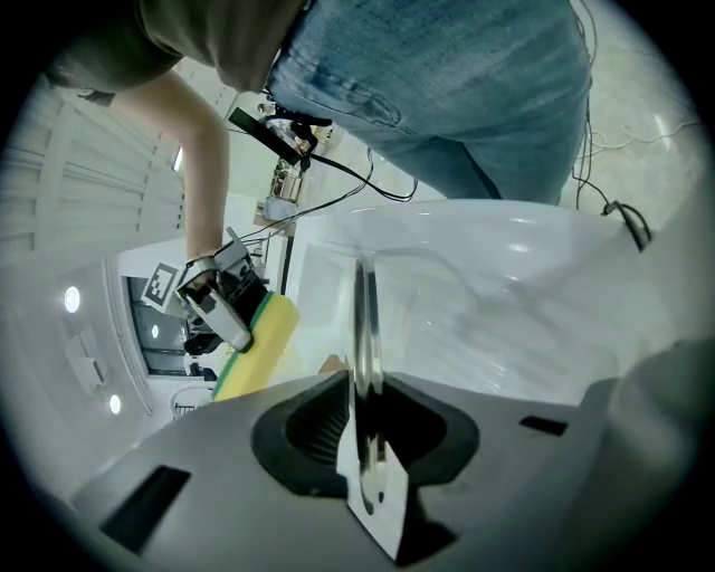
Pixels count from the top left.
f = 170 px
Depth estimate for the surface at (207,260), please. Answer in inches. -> 6.9 in
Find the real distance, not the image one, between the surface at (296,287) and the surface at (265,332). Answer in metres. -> 0.358 m
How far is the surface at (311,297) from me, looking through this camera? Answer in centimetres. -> 52.0 cm
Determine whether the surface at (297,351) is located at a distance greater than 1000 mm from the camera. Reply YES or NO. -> NO
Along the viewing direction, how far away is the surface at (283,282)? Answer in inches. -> 36.1 in
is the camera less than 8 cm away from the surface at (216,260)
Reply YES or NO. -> NO
